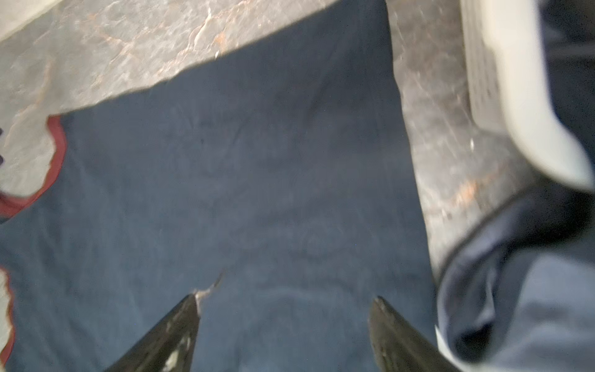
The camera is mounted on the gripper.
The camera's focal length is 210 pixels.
planar fingertip move to the white basket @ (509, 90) (metres) = 0.092 right, 0.081 up
fingertip-to-cloth @ (244, 169) lateral offset (metres) = 0.044 left
end effector to the cloth @ (244, 169) axial (metres) = 0.151
the white basket depth estimate (metres) = 0.085
